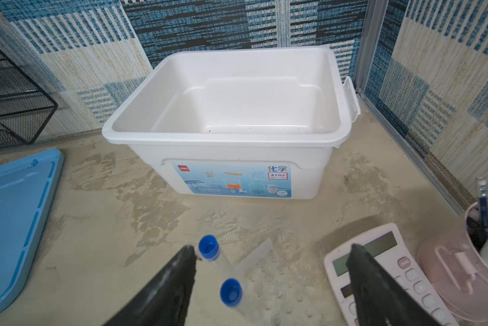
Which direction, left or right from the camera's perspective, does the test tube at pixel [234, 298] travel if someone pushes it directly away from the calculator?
Left.
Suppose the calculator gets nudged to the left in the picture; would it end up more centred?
Yes.
